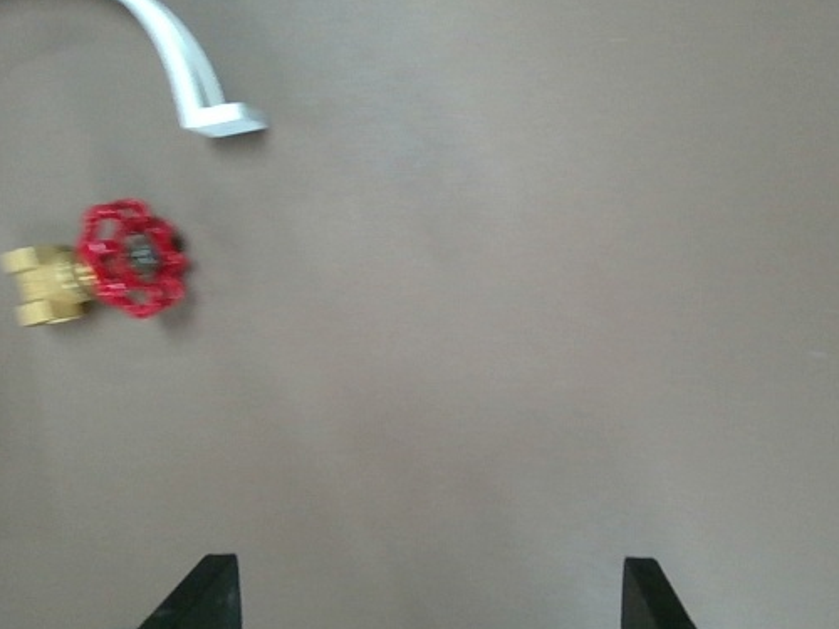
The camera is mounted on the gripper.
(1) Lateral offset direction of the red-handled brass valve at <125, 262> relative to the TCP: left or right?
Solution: left
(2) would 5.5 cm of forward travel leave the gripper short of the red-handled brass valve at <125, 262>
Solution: yes
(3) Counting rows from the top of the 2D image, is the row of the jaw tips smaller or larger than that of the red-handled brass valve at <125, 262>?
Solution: larger
